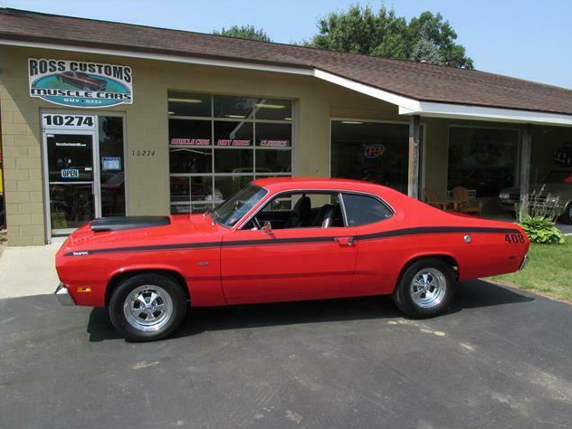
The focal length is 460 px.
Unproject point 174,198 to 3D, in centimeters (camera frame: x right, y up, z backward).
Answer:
(-252, 36, -1038)

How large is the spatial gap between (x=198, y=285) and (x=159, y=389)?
3.67 ft

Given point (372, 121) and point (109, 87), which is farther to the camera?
point (372, 121)

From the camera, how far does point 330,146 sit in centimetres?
1175

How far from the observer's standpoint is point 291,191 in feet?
15.9

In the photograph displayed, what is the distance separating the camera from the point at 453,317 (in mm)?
5196

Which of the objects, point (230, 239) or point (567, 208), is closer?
point (230, 239)

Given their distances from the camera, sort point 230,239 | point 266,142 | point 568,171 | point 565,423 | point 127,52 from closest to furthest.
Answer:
1. point 565,423
2. point 230,239
3. point 127,52
4. point 266,142
5. point 568,171

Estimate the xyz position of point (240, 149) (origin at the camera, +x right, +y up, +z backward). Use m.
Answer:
(-1.09, 1.55, -11.00)

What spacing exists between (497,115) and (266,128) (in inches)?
203

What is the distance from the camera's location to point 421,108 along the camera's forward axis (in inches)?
295

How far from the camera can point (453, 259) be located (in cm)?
508

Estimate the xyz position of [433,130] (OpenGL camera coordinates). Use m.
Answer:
(4.36, 2.48, -13.61)

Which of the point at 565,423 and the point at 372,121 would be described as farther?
the point at 372,121

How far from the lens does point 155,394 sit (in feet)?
11.2

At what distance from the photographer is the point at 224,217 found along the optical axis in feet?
16.0

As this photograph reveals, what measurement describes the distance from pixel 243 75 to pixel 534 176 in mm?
11487

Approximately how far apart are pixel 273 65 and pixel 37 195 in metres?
5.44

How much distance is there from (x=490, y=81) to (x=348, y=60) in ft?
14.0

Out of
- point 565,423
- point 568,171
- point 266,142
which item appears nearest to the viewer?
point 565,423

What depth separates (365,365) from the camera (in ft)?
12.9

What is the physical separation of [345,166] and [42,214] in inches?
290

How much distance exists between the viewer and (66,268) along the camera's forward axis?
4094mm
